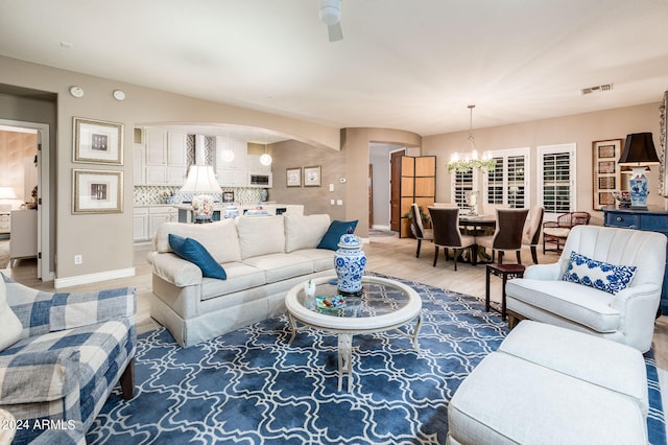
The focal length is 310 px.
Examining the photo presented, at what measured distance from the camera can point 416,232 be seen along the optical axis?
19.1 ft

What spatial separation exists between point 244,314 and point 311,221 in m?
1.58

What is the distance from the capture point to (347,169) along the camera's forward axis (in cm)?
724

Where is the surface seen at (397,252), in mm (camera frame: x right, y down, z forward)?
(1288, 607, 6359)

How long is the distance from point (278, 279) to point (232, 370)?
1047mm

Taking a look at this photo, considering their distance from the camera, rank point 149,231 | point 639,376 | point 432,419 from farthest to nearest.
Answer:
point 149,231 > point 432,419 > point 639,376

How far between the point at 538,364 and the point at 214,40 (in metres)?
3.65

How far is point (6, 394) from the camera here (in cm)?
101

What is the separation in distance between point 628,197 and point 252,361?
4.38 meters

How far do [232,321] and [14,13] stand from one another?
10.5ft

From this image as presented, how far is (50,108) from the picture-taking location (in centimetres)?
420

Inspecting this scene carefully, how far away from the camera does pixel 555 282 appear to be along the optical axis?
101 inches

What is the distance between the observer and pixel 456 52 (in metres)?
3.39

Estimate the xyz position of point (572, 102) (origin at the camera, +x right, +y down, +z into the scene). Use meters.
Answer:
(4.00, -2.00, 5.23)

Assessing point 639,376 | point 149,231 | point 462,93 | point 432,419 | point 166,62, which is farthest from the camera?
point 149,231

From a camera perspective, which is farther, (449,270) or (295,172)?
(295,172)

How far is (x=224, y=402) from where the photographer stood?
5.78 ft

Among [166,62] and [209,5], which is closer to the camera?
[209,5]

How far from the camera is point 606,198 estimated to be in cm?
575

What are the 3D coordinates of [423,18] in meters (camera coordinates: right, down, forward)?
(0.78, -1.78, 2.72)

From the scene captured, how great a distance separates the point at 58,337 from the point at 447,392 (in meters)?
2.08

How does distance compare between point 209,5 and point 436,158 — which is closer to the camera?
point 209,5

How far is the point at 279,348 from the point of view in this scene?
7.79 feet
